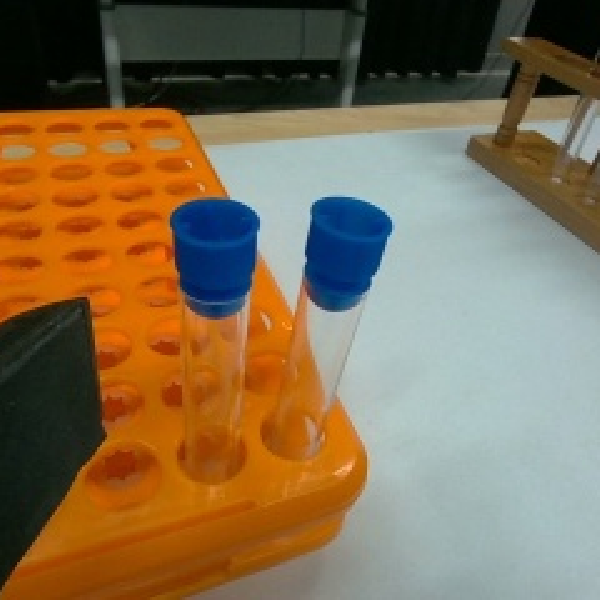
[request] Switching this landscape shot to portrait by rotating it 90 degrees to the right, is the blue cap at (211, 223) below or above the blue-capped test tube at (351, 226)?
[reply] Above.
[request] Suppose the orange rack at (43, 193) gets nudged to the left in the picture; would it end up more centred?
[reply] No.
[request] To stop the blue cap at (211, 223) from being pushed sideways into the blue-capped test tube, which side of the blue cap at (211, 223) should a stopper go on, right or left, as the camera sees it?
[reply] Right.
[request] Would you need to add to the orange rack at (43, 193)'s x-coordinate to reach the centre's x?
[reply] Yes.
